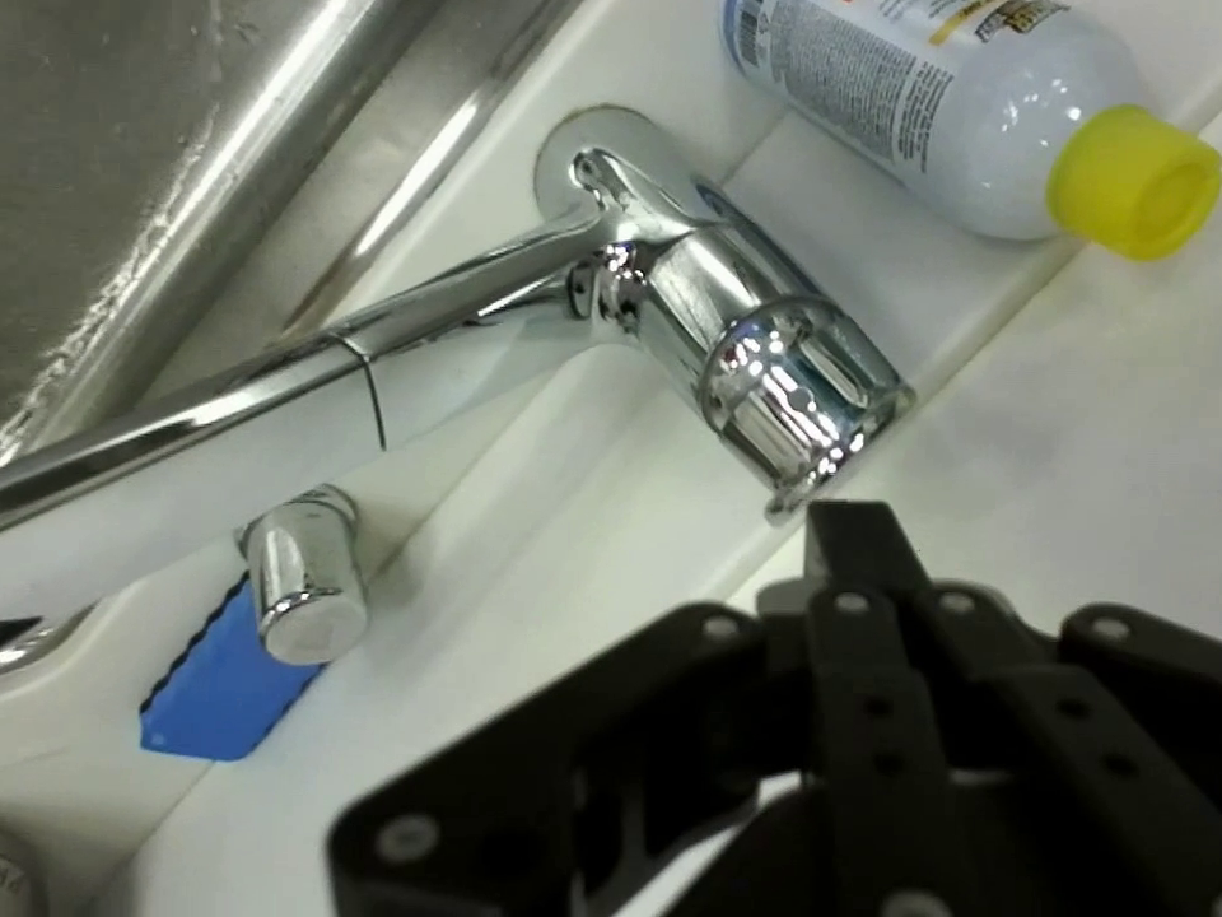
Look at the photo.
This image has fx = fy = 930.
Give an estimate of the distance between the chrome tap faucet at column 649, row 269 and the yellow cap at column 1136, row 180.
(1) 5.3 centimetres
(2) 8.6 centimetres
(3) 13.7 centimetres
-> (3) 13.7 centimetres
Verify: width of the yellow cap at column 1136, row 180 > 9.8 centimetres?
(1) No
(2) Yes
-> (1) No
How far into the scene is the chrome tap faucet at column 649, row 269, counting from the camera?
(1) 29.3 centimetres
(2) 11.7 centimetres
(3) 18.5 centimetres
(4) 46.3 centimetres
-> (1) 29.3 centimetres
